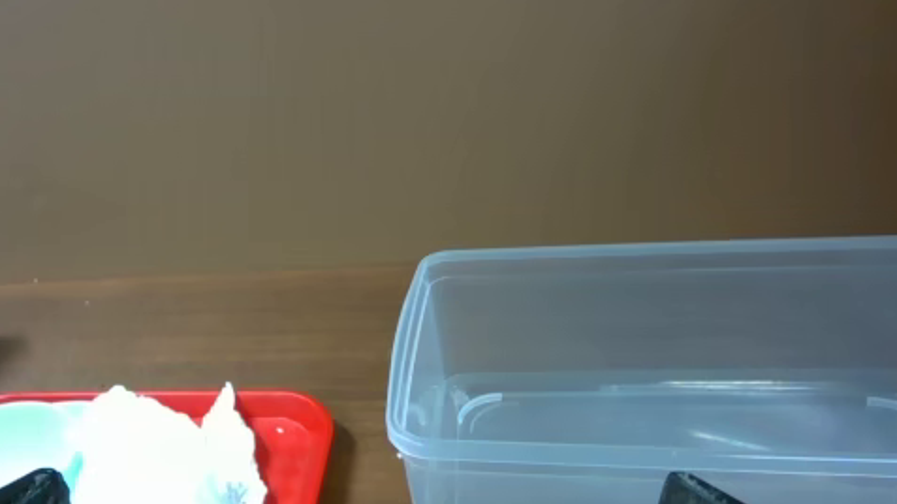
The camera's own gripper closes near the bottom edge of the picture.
Current distance from fingertips to the red serving tray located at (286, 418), in m? No need to be exact.
Answer:
roughly 0.33 metres
